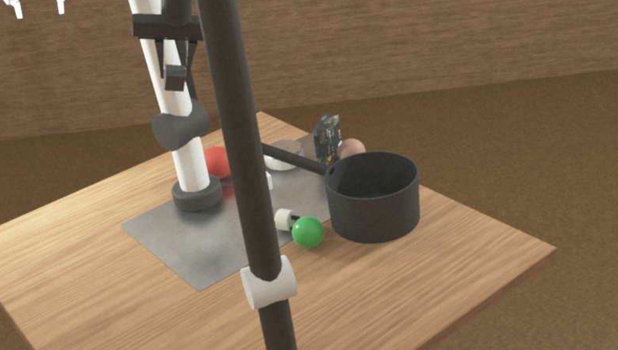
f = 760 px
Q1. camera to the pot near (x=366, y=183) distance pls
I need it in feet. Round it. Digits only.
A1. 5

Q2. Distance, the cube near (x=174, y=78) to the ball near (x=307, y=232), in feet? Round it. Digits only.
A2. 1

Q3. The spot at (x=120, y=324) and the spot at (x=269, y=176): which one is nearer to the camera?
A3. spot at (x=120, y=324)

